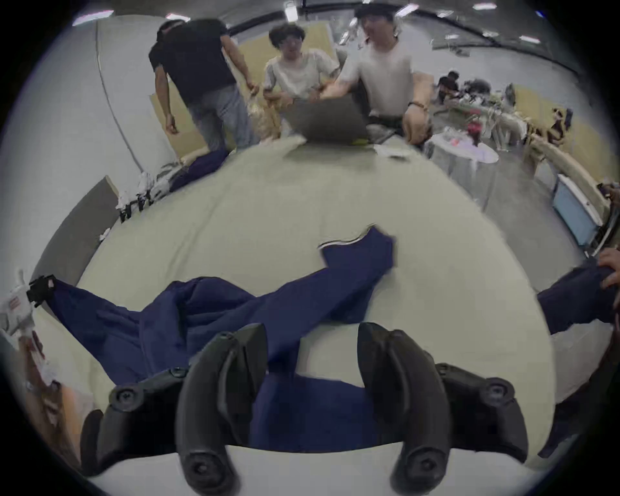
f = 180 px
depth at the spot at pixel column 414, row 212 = 28.4 cm
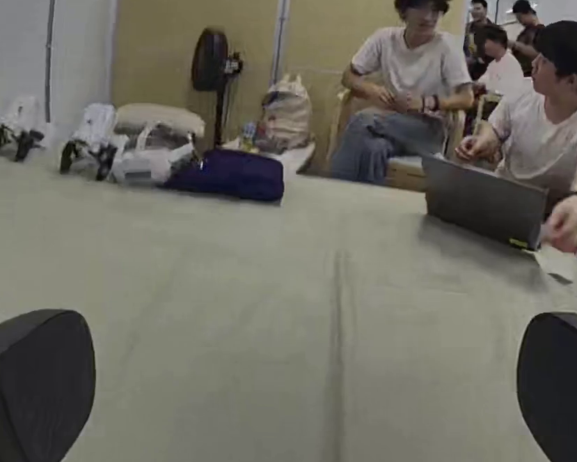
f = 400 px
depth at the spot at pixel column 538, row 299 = 67.0 cm
